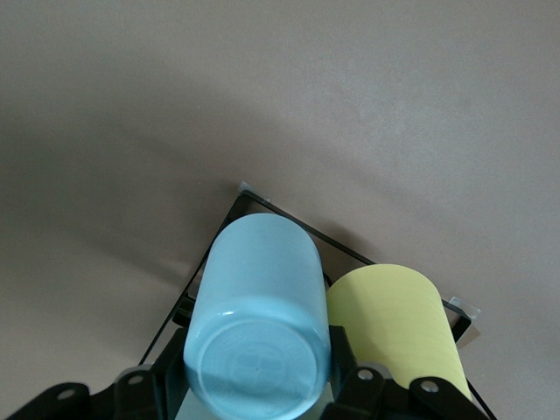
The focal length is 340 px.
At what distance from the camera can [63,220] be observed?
0.909 ft

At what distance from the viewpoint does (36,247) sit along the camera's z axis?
0.283m

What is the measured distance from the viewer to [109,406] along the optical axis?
0.102m

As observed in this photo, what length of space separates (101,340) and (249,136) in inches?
9.09

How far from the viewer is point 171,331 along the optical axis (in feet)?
1.004

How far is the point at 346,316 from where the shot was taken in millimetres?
181

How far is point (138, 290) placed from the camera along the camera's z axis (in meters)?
0.295

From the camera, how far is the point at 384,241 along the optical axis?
283 mm

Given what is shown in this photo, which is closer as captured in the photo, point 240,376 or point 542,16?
point 240,376

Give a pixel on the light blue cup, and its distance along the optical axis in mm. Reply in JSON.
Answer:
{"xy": [259, 297], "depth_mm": 128}

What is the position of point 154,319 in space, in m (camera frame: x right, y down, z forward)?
(-0.115, 0.095, 0.303)

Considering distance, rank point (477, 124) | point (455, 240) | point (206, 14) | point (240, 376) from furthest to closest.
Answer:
point (455, 240) > point (477, 124) > point (206, 14) > point (240, 376)

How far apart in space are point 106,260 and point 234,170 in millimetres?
136

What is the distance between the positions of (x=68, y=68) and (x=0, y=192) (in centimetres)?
11.7

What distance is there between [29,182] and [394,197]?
0.292m

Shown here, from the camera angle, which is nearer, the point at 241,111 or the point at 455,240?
the point at 241,111

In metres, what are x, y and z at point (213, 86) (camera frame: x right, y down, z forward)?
(-0.051, -0.094, 0.249)

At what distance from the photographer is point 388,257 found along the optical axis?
0.941 feet
